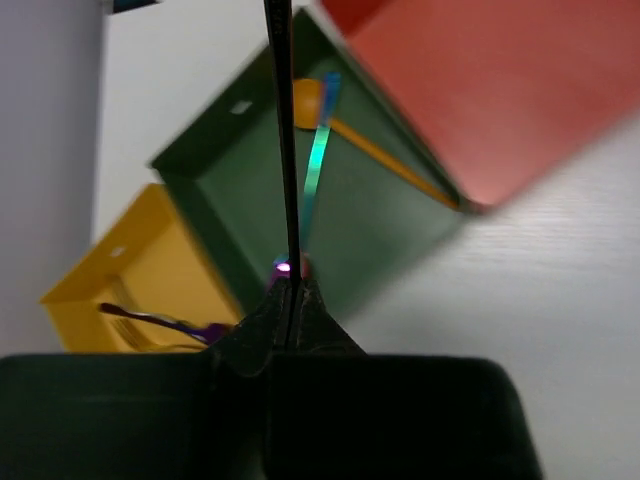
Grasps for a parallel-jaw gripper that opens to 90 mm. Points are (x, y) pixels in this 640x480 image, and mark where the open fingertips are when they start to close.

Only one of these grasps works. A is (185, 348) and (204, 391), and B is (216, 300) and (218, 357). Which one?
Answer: B

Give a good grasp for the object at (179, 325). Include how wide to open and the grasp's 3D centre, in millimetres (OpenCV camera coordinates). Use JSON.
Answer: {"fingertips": [[192, 310], [203, 352]], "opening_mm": 42, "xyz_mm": [-113, 86, 385]}

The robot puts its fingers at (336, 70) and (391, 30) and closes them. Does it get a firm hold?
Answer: No

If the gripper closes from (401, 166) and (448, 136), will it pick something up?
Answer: Yes

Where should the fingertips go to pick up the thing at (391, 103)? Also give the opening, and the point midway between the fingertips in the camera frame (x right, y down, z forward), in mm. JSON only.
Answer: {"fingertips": [[389, 140], [420, 114]], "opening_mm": 30, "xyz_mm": [72, -90, 304]}

